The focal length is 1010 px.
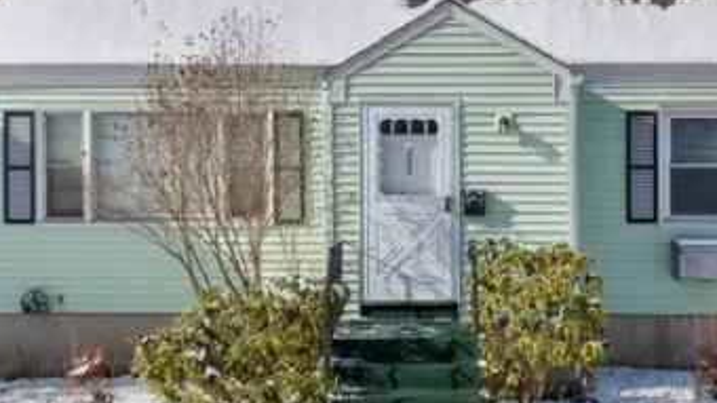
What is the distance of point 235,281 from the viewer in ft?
36.7

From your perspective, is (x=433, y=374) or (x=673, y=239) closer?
(x=433, y=374)

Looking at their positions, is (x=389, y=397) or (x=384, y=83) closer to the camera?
(x=389, y=397)

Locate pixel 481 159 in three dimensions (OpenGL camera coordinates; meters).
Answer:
(1.35, 0.46, -10.99)

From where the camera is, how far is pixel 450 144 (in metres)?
11.0

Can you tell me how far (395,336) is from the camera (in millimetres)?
9818

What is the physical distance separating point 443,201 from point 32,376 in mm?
4965

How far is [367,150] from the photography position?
36.0 ft

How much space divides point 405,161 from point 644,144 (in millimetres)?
2718

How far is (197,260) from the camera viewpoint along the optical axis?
10.6 m

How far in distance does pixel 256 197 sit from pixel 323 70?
5.67 ft

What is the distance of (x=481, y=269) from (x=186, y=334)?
2837mm

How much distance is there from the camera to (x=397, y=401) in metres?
8.76

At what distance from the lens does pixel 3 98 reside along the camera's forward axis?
11.3 meters

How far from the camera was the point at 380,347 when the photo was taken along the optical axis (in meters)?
9.61

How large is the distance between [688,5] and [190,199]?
6180 millimetres

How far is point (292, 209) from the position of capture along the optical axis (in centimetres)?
1133

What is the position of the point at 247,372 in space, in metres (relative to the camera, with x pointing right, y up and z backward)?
(-0.92, -1.43, -8.54)

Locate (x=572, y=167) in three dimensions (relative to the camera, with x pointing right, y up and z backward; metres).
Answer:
(2.32, 0.36, -10.82)

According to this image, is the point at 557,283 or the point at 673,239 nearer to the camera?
the point at 557,283

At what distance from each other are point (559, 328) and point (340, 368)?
206cm
